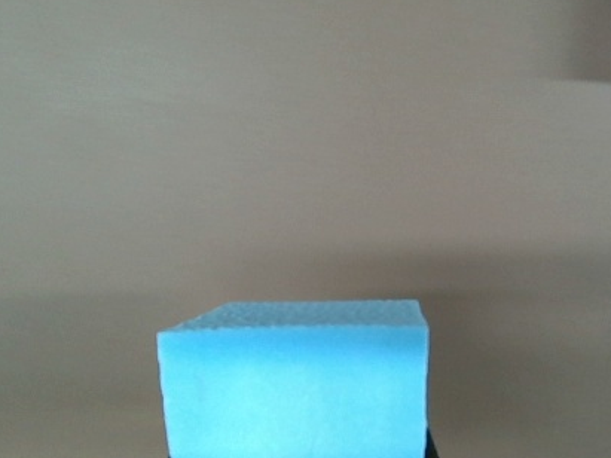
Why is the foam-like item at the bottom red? It isn't red; it's light blue.
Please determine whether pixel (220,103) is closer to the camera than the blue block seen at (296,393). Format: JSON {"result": false}
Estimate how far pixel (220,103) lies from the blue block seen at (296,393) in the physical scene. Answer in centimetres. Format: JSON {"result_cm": 22.6}
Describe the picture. A light blue, foam-like block sits at the bottom of the view in front of a blurry, plain brownish-grey surface.
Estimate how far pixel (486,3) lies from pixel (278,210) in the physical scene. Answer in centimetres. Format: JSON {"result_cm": 16.0}
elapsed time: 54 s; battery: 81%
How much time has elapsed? 54 seconds
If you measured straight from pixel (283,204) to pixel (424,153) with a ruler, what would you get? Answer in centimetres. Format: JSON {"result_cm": 8.3}
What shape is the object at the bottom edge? It is a rectangular block with flat faces.
